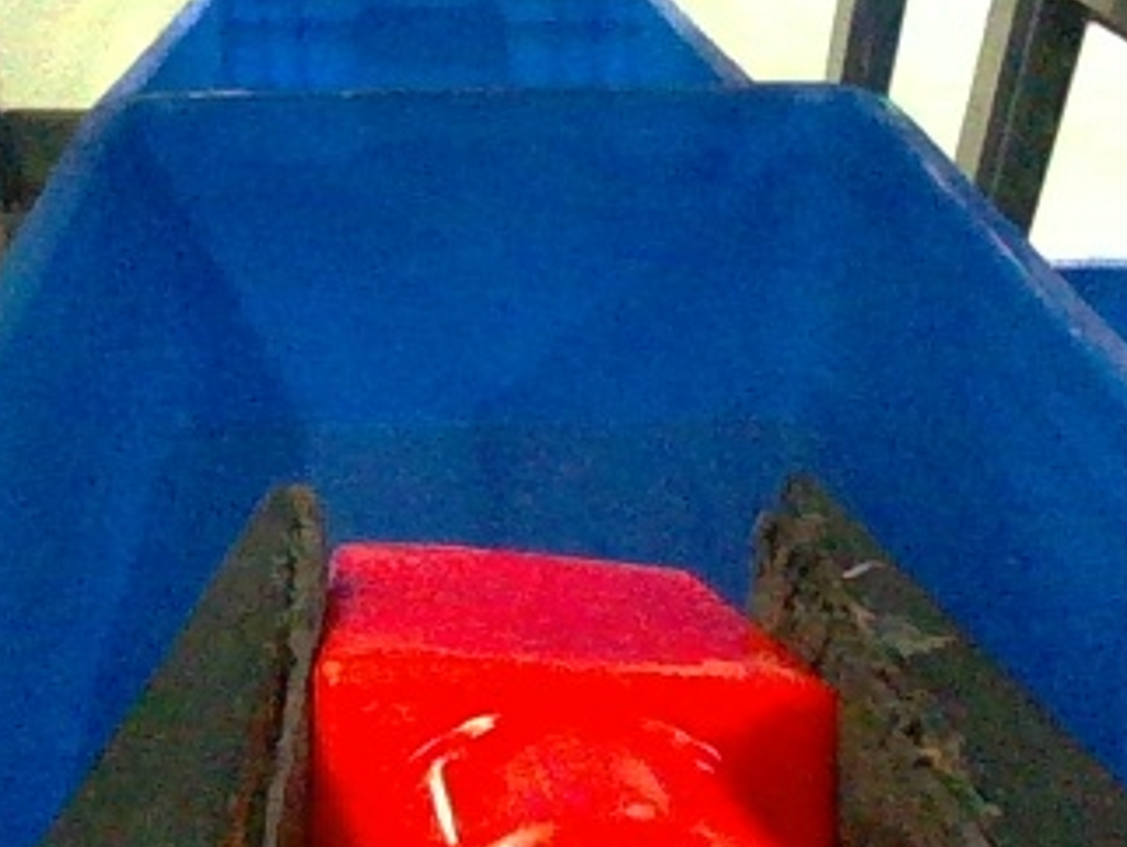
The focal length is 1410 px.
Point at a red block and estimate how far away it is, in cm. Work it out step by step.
Position in the image: (572, 750)
Endpoints: (316, 784), (831, 784)
Size in pixels = 831 - 316 = 515 px
Real size ≈ 3.0 cm
Depth = focal length · real size / size in pixels = 1410 · 3.0 / 515 = 8.2 cm
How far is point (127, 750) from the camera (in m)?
0.072
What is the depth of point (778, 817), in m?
0.081
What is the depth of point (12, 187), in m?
1.042
